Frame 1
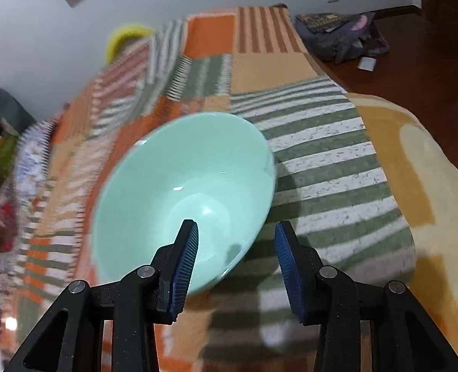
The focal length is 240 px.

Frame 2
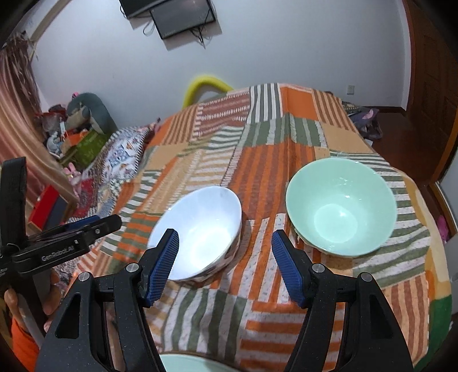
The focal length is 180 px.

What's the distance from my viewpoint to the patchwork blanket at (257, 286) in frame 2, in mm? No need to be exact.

Approx. 173 mm

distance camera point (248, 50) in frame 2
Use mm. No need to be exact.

Approx. 979 mm

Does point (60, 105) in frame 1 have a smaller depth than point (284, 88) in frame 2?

No

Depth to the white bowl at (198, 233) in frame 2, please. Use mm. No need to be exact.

Approx. 267 mm

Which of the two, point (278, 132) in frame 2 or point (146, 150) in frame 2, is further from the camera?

Point (146, 150) in frame 2

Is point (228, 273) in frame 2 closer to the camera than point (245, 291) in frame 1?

No

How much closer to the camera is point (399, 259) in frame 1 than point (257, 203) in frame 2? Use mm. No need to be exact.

137 mm

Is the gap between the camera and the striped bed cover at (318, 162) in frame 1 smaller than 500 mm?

Yes

